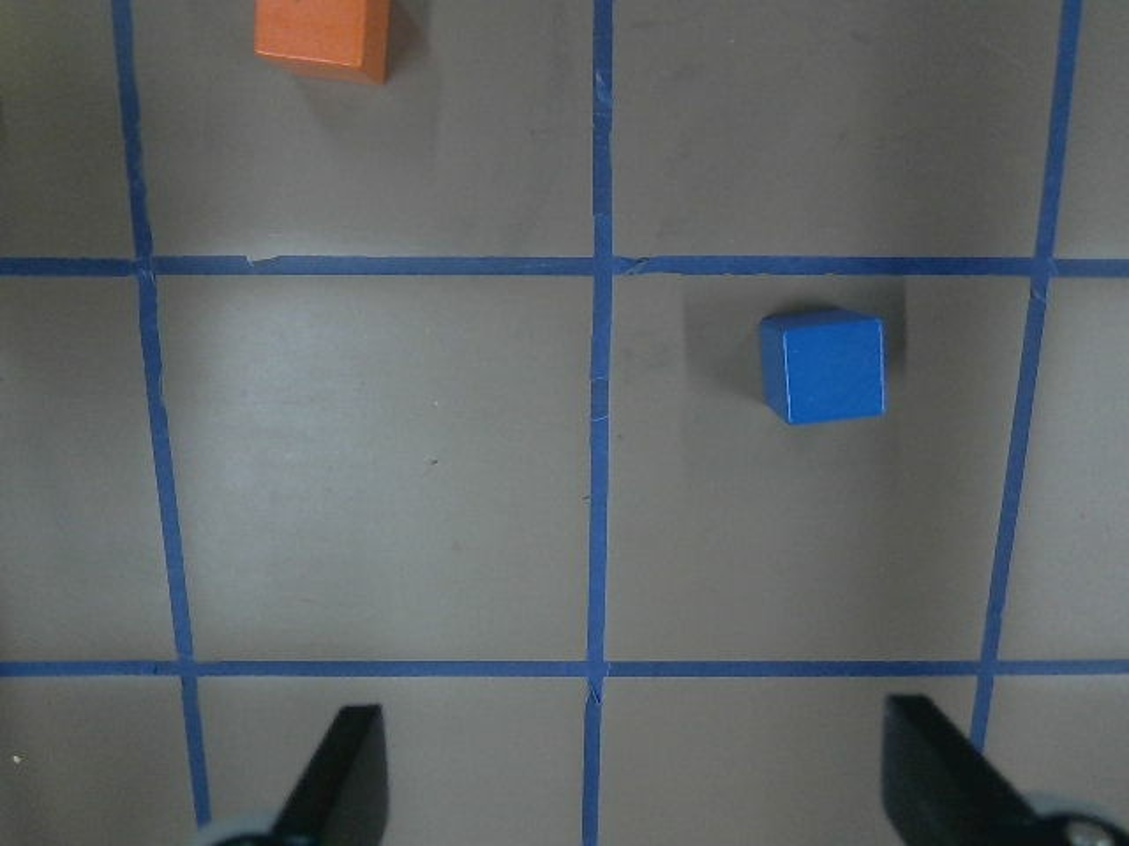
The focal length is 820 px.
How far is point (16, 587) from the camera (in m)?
0.482
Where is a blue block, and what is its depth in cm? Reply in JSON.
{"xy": [821, 356], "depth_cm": 40.5}
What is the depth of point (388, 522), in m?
0.475
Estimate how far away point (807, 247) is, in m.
0.441
